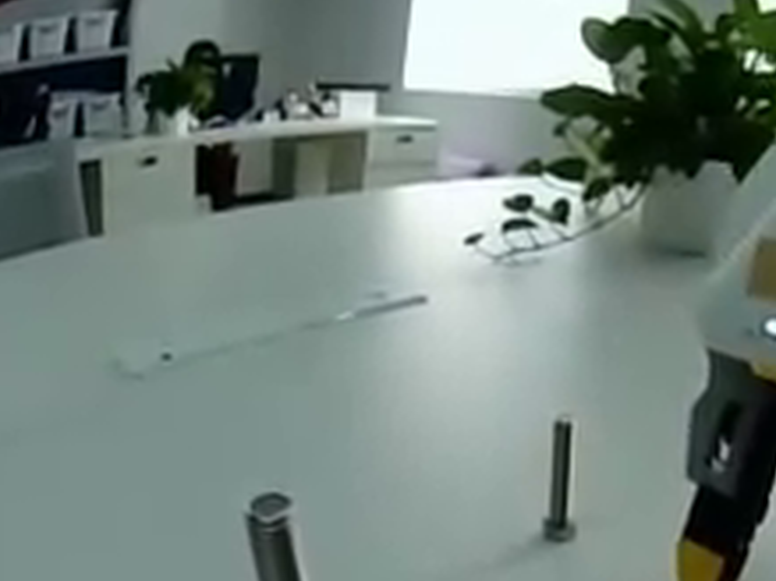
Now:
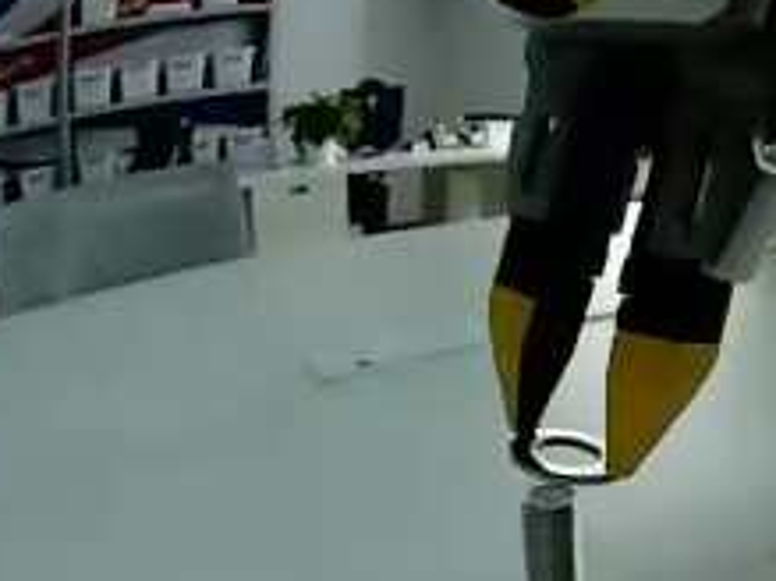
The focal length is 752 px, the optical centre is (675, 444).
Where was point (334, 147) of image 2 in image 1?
[186, 116]
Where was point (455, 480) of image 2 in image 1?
[235, 477]
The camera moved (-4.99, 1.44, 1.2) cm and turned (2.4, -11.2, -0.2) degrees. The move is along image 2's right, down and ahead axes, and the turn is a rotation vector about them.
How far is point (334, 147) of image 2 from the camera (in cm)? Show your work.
Same point in image 1: (186, 116)
Lens distortion: too large to triangulate
Depth ~ 285.8 cm
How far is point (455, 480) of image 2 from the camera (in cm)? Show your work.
Same point in image 1: (235, 477)
Lens distortion: too large to triangulate
Depth ~ 37.9 cm
